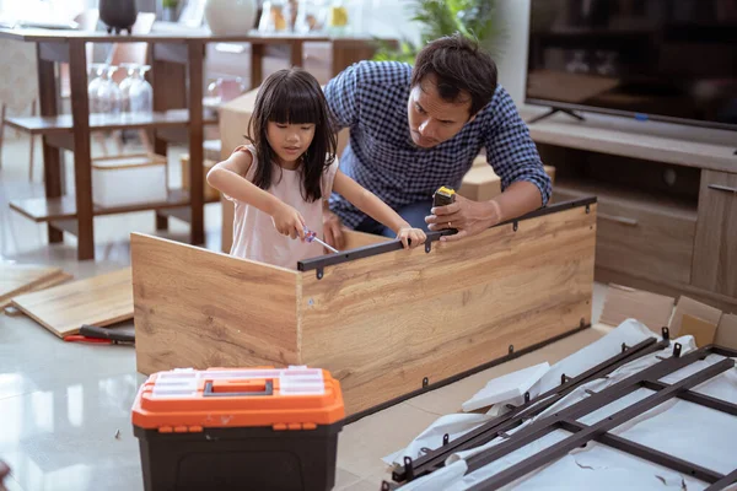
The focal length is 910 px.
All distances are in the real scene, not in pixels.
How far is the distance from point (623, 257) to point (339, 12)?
1.92 meters

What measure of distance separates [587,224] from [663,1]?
0.99 meters

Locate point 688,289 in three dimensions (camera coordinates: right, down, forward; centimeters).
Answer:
(102, 14, 291)

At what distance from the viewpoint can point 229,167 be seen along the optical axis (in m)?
2.08

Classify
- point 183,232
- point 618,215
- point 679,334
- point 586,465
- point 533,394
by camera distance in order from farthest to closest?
point 183,232
point 618,215
point 679,334
point 533,394
point 586,465

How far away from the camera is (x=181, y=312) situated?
80.0 inches

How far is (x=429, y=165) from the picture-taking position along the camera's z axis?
2.51 m

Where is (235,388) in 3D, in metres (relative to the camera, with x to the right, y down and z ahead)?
(-0.23, 0.24, 1.55)

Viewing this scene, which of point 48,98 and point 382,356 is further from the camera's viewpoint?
point 48,98

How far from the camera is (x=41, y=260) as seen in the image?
323 cm

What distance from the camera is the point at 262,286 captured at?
1.84 m

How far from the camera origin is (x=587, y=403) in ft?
6.49

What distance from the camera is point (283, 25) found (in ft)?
13.1

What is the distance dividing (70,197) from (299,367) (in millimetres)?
2194

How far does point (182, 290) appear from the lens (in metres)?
2.01

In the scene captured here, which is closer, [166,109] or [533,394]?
[533,394]

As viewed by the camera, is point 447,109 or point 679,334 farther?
point 679,334

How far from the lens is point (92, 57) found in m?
4.96

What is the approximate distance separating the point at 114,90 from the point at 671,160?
199 cm

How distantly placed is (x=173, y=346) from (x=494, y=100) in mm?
1046

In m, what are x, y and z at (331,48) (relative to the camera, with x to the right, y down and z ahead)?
(-0.16, -0.84, 3.88)

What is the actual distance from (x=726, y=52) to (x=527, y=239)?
1.12 metres

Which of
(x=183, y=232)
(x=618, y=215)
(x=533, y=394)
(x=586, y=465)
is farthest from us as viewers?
(x=183, y=232)
